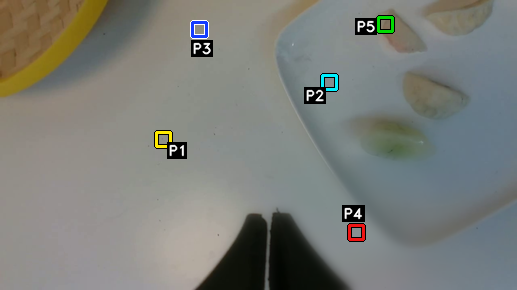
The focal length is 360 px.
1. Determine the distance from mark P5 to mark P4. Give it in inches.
7
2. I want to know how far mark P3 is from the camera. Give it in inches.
14
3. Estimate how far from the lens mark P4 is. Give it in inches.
13
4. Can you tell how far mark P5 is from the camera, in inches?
13
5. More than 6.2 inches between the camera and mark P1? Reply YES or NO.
YES.
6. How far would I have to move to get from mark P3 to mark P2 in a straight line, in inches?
5
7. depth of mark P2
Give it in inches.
13
